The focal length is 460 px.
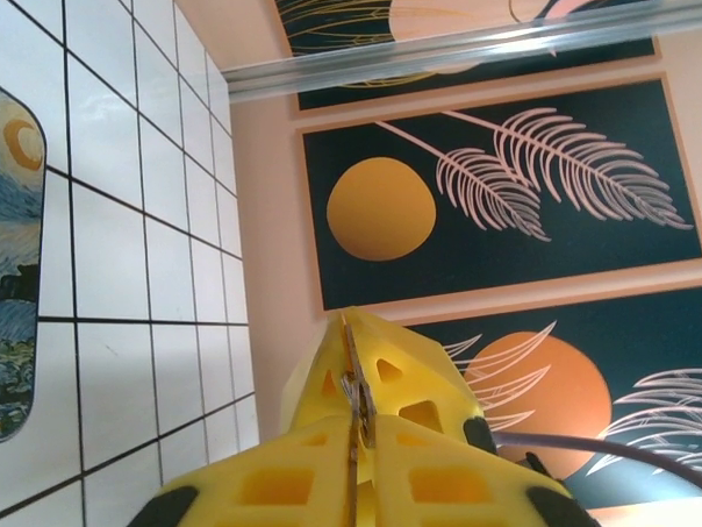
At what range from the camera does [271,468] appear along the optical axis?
7.0 cm

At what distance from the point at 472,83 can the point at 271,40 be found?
342mm

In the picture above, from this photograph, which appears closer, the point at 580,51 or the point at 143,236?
the point at 143,236

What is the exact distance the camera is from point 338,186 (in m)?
0.781

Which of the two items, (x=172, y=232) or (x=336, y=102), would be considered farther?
(x=336, y=102)

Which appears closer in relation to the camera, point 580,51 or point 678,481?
point 678,481

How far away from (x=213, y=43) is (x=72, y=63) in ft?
1.279

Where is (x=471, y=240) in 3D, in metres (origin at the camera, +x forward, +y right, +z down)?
(0.750, 0.197, -0.038)

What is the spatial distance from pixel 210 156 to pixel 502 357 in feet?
1.735

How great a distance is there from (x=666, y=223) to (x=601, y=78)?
0.265 meters

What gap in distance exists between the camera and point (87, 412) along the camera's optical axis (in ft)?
1.008

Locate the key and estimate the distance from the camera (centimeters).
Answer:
(357,397), 10.2 centimeters

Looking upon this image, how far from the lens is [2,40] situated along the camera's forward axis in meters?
0.280

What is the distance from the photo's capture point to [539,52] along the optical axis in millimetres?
782

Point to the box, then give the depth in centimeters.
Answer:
(8, 278), 16.4 centimeters

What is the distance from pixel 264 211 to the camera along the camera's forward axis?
773 mm

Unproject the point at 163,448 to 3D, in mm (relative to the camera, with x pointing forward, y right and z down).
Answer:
(399, -164, 162)

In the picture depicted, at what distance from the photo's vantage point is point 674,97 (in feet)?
2.466

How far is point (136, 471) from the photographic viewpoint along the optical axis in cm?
35.2
